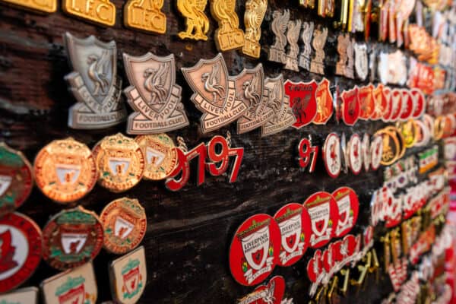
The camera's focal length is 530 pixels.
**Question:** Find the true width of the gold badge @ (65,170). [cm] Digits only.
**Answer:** 1.8

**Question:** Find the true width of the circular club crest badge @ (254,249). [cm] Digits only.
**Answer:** 2.1

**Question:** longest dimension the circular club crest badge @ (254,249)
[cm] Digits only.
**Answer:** 3.1

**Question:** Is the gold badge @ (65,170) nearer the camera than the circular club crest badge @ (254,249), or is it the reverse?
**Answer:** gold badge

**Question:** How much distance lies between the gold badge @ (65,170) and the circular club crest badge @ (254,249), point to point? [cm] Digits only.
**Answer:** 9.9

